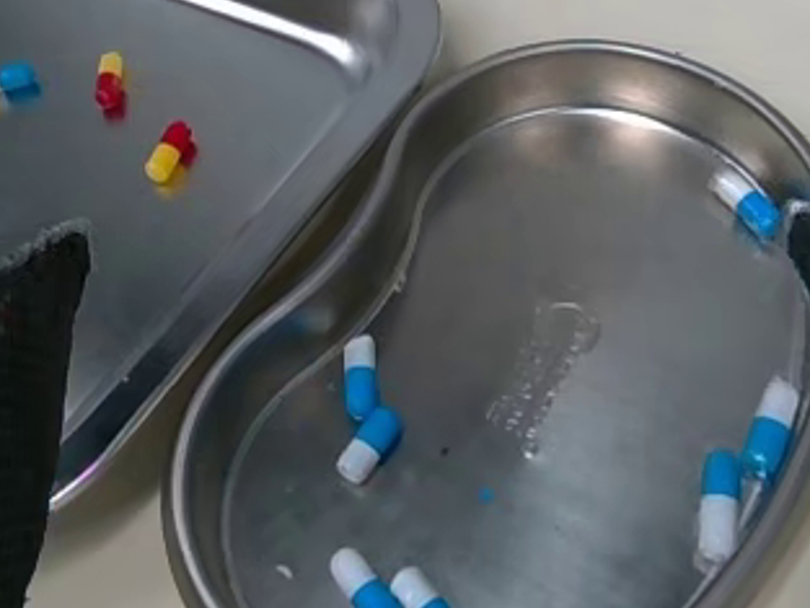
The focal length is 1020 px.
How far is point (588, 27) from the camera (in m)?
0.297
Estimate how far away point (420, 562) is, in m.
0.202
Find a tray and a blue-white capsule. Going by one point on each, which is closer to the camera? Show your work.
Tray: pixel (583, 327), depth: about 23.3 cm
Blue-white capsule: pixel (777, 410), depth: about 20.7 cm
Comparison: 20.7 < 23.3
Answer: blue-white capsule
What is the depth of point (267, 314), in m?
0.226
